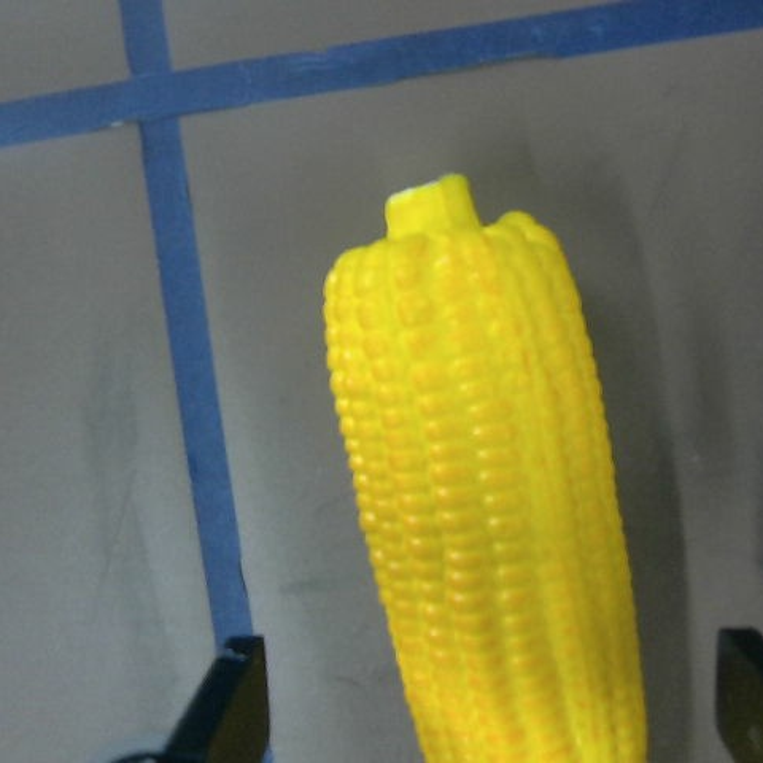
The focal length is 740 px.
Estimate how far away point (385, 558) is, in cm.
14.1
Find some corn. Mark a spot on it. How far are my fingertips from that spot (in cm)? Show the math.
Where the fingertips would meet: at (487, 649), depth ≈ 16.0 cm
Corn: at (466, 385), depth ≈ 12.6 cm
Ahead = object depth - fingertip depth = 12.6 - 16.0 = -3.4 cm
Right of the fingertips ≈ -0.6 cm
Down from the fingertips ≈ -5.8 cm
Total distance = √(ahead² + right² + down²) = √((-3.4)² + (-0.6)² + (-5.8)²) = 6.7 cm
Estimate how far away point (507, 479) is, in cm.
12.9
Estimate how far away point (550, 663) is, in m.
0.132
